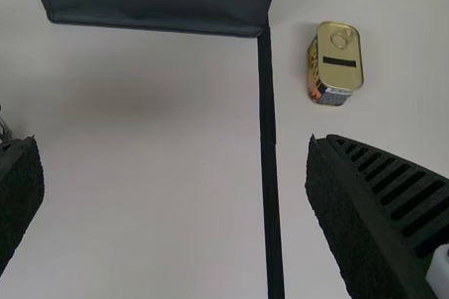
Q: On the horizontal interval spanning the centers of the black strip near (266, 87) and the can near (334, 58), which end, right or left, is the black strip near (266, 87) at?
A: left
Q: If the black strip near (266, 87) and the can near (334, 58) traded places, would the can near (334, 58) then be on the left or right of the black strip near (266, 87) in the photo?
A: left
